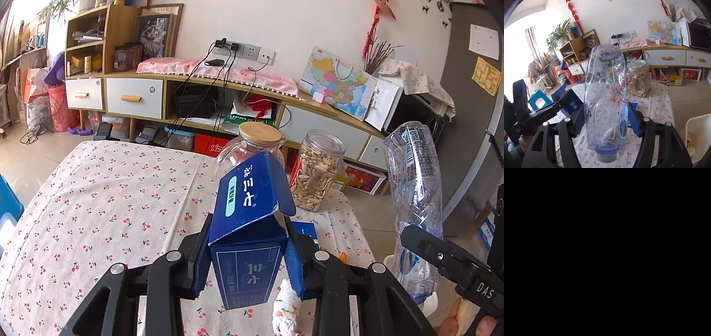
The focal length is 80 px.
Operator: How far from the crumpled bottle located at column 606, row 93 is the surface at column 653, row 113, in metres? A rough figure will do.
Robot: ~0.26 meters.
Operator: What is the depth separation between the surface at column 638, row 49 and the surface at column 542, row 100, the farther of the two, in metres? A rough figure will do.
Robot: ~0.95 meters.
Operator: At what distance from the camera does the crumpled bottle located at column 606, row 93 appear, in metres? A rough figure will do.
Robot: ~0.09 meters.
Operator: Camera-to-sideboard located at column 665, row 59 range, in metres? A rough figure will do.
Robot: ~0.61 meters.
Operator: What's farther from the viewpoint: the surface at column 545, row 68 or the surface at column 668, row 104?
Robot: The surface at column 545, row 68.
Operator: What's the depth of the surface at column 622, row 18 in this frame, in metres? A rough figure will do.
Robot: ~0.76 meters.
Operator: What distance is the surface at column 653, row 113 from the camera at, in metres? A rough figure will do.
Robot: ~0.26 meters.
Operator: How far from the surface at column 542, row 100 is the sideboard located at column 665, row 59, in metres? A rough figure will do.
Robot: ~2.73 meters.
